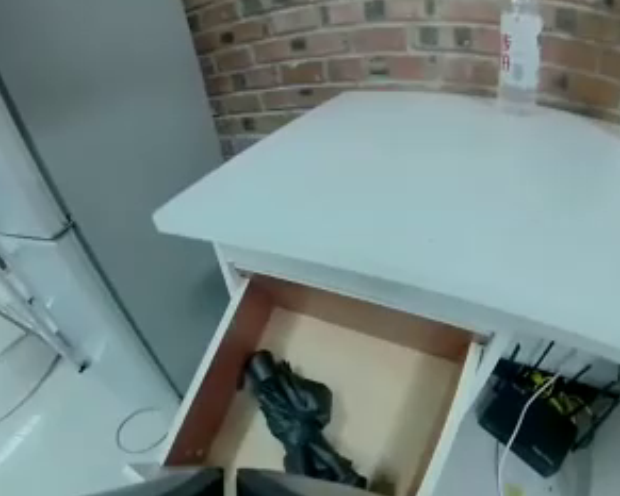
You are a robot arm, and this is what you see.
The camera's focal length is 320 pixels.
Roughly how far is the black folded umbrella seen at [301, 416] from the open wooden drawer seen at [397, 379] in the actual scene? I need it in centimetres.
13.5 centimetres
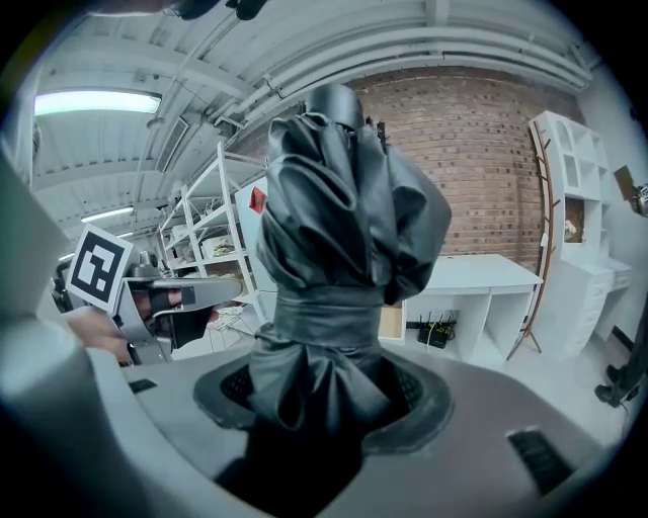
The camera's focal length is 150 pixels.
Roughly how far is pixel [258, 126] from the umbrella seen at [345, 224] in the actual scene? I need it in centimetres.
227.5 centimetres
